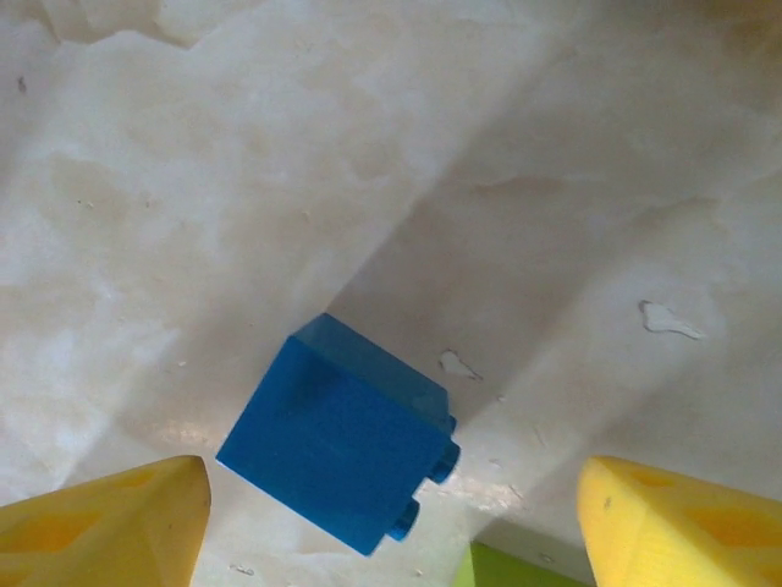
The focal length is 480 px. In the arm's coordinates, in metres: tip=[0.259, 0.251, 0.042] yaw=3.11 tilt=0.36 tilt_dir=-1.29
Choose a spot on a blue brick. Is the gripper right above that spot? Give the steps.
Blue brick: pixel (343, 428)
Spot straight below the gripper: (395, 474)
Gap right in the image ≈ -0.010 m
Gap up in the image ≈ 0.010 m
Image right, in the arm's axes = (cos(yaw), sin(yaw)) = (cos(3.11), sin(3.11)) = (-1.000, 0.032)
Image up, in the arm's axes = (-sin(yaw), cos(yaw)) = (-0.032, -1.000)
Move = gap right × image right + gap up × image up = -0.010 × (-1.000, 0.032) + 0.010 × (-0.032, -1.000) = (0.010, -0.010) m
New position = tip + move = (0.259, 0.251) + (0.010, -0.010) = (0.269, 0.241) m
Distance to move = √(0.010² + (-0.010)²) = 0.014 m
Lined up (within 0.02 m)? 0.014 < 0.02, so yes
